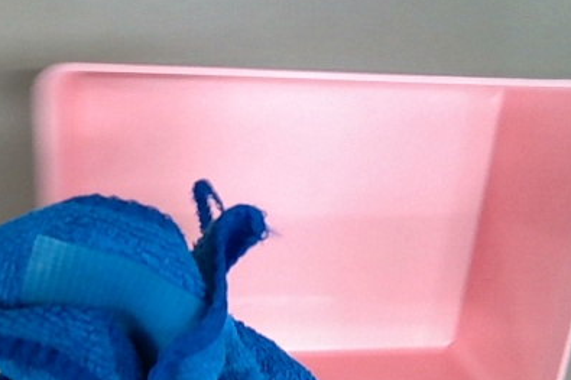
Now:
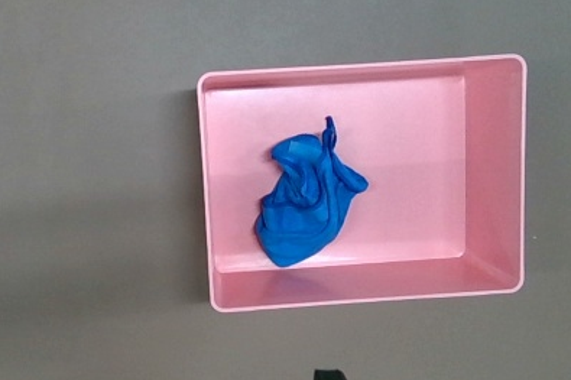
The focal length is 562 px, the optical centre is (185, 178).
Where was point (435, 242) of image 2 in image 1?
[417, 329]
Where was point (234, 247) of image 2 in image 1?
hidden
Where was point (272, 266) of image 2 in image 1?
hidden
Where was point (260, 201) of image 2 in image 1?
hidden
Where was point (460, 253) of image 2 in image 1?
[445, 343]
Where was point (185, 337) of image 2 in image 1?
out of view
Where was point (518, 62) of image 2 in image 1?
out of view
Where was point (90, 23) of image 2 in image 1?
out of view
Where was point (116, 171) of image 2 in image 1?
out of view
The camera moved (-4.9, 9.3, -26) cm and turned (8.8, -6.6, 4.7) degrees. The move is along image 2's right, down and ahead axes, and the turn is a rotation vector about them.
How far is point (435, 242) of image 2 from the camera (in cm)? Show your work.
Match in image 1: (417, 329)
Lens distortion: small
Corrected for the turn = (417, 329) rotated by (-8.8, 6.6, -4.7) degrees = (530, 414)
Disparity in y = 414 - 242 = 172 px
Pixels from centre = 414 - 178 = 236 px
Depth = (focal length * move down - pixels from centre * move ahead) / disparity = (562 * 9.3 - 236 * (-26)) / 172 = (5226.6 - (-6136)) / 172 = 11362.6 / 172 = 66.1 cm
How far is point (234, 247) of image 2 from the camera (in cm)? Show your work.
Match in image 1: hidden, so can't triangulate
Depth ≈ 65.9 cm
